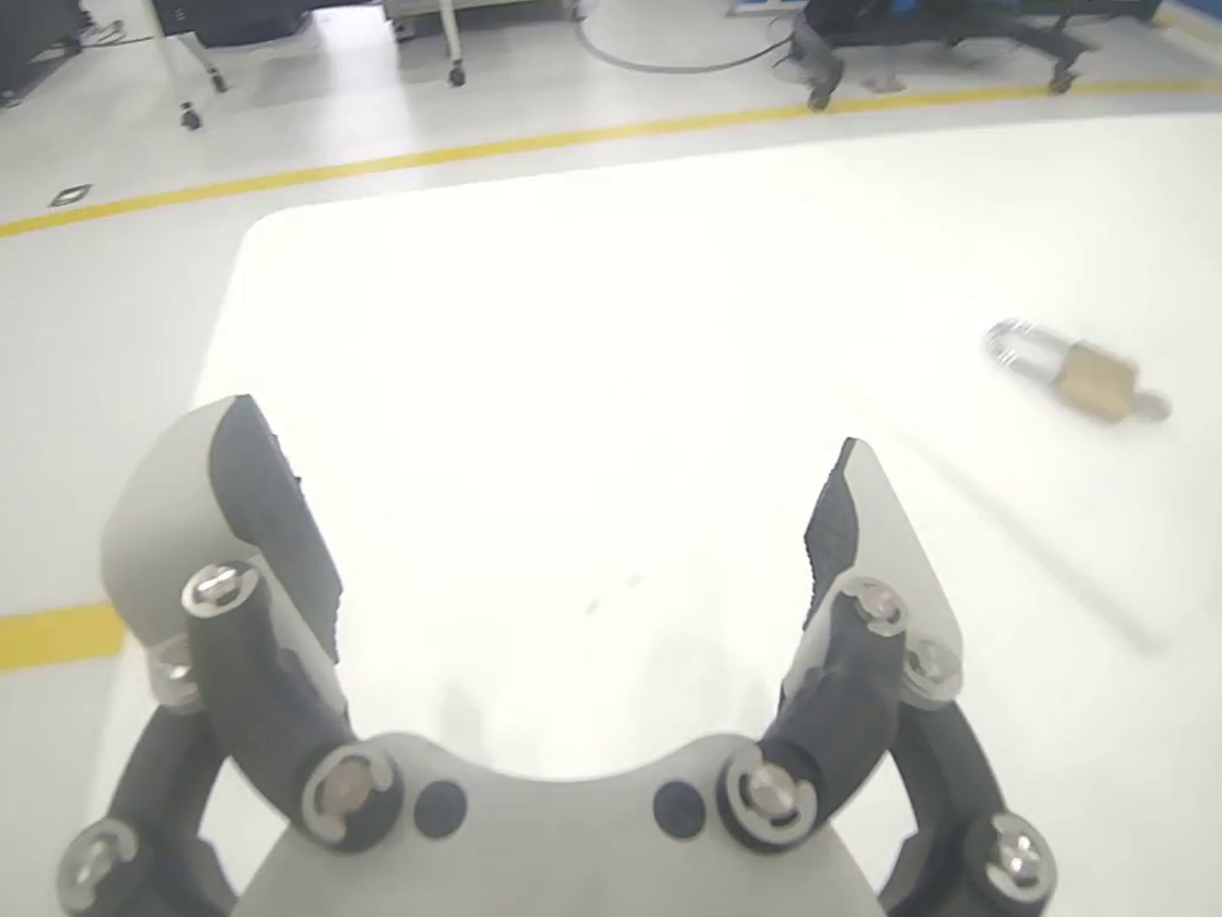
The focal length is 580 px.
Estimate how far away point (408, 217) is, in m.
0.44
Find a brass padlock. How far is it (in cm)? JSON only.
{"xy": [1098, 382], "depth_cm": 29.7}
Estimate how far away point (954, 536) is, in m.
0.26
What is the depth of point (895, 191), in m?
0.43
